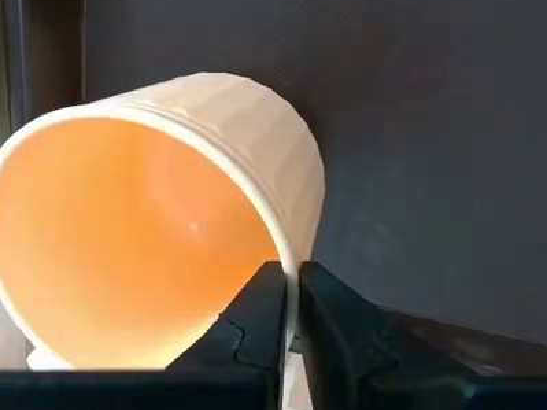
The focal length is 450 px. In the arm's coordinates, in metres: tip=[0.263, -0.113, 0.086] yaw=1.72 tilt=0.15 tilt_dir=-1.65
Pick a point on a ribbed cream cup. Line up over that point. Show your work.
Ribbed cream cup: pixel (136, 225)
Going straight down, the gripper lands at: (308, 188)
Gap right in the picture ≈ -0.065 m
Gap up in the picture ≈ -0.008 m
Picture right, in the arm's axes = (cos(yaw), sin(yaw)) = (cos(1.72), sin(1.72)) = (-0.149, 0.989)
Picture up, in the arm's axes = (-sin(yaw), cos(yaw)) = (-0.989, -0.149)
Move = gap right × picture right + gap up × picture up = -0.065 × (-0.149, 0.989) + (-0.008) × (-0.989, -0.149) = (0.018, -0.063) m
Target = tip + move = (0.263, -0.113) + (0.018, -0.063) = (0.281, -0.176) m
Distance to move = √(0.018² + (-0.063)²) = 0.066 m
Already lined up (within 0.02 m)? 0.066 ≥ 0.02, so no
